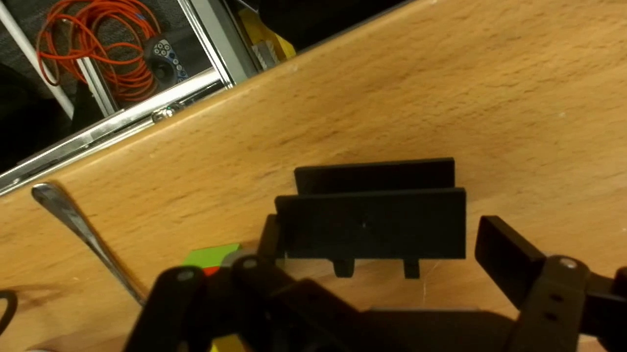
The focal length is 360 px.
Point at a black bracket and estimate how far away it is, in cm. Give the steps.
Position in the image: (379, 210)
Edge pixels: (267, 218), (465, 218)
Size in pixels = 465 - 267 = 198 px
Physical size ≈ 8.2 cm
Distance from the camera = focal length × physical size / size in pixels = 360 × 8.2 / 198 = 14.9 cm
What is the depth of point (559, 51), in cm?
14.9
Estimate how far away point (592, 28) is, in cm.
14.4
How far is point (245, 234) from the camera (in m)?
0.202
